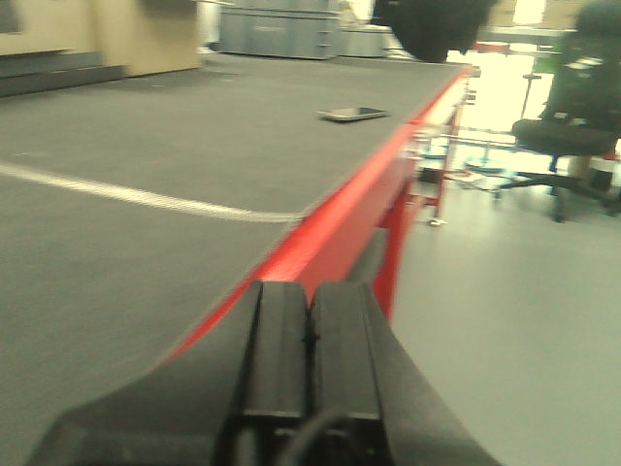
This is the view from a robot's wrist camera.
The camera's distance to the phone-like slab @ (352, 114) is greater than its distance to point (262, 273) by 2 feet.
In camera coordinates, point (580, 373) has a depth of 5 feet.
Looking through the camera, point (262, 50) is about 8 feet away.
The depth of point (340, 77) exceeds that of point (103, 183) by 4 feet.
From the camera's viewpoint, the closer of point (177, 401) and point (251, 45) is point (177, 401).
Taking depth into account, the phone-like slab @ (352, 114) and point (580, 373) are 3 feet apart.
